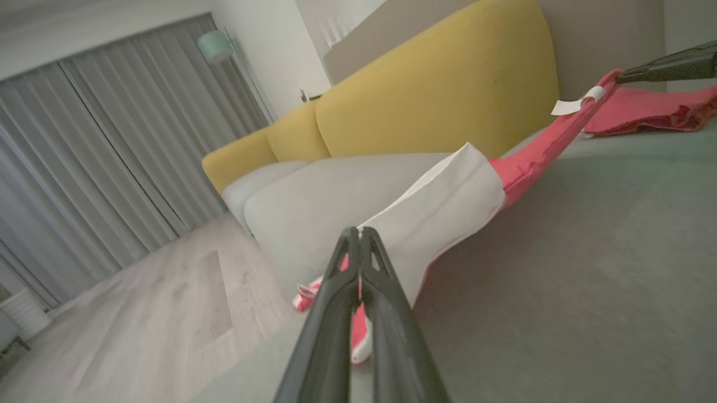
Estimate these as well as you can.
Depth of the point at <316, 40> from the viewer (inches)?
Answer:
66.2 inches
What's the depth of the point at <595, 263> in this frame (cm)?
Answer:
22.1 centimetres
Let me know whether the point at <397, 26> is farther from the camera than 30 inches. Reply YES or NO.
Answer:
YES
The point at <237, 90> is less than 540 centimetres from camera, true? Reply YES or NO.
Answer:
YES
